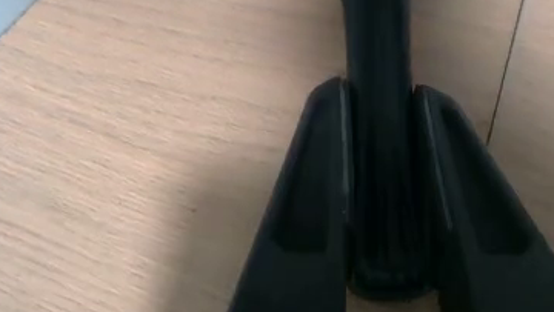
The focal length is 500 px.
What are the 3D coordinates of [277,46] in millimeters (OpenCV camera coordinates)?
(0, -35, 161)

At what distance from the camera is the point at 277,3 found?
165 mm

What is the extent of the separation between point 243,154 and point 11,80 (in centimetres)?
8.0

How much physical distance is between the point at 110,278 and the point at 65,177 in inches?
1.35

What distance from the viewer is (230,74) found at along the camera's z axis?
162 millimetres

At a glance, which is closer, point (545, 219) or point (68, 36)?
point (545, 219)

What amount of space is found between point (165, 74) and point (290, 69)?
0.132 ft

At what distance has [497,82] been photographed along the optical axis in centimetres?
14.3

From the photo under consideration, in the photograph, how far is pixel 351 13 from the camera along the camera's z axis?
13.3 cm

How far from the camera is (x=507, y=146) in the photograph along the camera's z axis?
13.7 centimetres

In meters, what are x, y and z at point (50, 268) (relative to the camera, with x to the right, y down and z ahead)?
(-0.059, 0.029, 0.145)

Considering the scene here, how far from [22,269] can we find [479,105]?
0.134m

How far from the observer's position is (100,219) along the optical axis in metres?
0.149

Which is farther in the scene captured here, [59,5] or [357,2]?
[59,5]

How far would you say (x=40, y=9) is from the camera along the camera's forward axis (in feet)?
0.582

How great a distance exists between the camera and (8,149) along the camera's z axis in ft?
0.530

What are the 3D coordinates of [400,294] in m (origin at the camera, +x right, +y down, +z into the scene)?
(0.027, 0.030, 0.110)

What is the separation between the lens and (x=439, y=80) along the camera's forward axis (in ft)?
0.479

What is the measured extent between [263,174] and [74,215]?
0.175 ft

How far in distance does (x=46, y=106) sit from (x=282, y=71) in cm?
7.4
